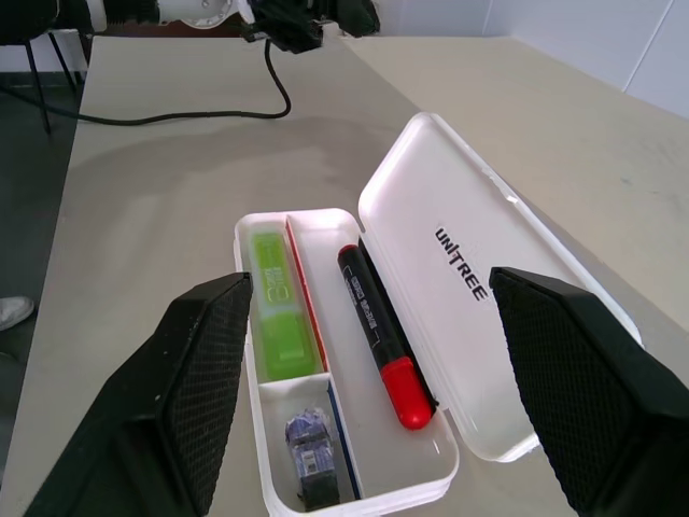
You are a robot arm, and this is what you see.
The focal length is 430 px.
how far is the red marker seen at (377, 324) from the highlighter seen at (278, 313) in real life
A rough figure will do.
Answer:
Best guess: 6 cm.
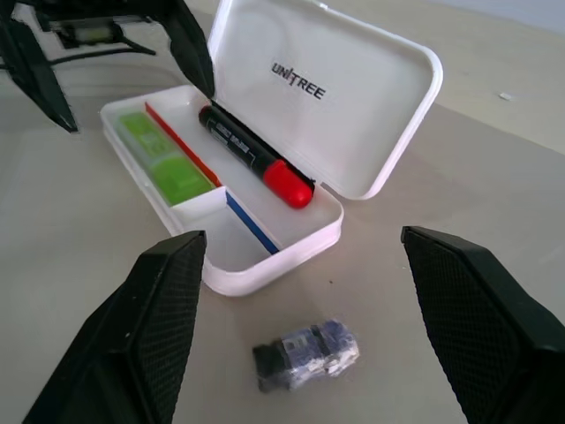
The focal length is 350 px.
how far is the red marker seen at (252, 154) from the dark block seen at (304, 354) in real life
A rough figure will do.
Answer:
Best guess: 14 cm.
